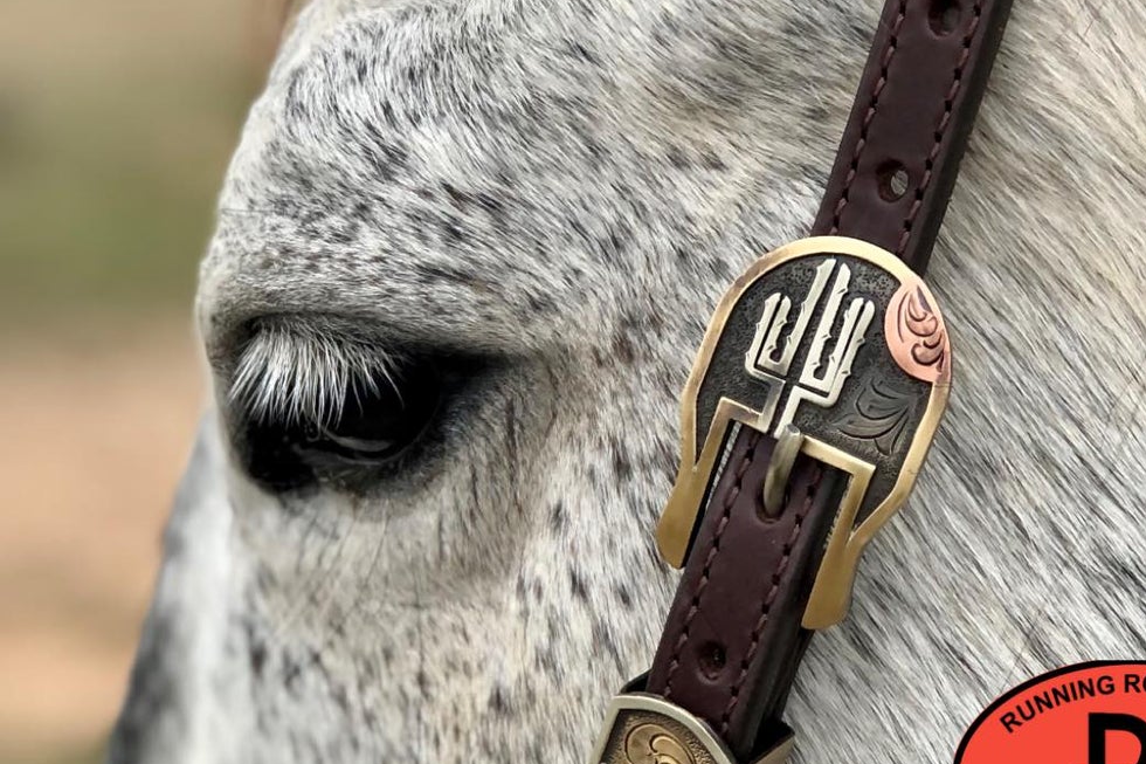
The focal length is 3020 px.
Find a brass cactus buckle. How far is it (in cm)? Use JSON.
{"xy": [816, 392], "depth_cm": 42.8}
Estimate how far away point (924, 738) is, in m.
0.440
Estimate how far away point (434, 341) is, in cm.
45.5
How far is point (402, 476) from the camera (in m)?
0.469
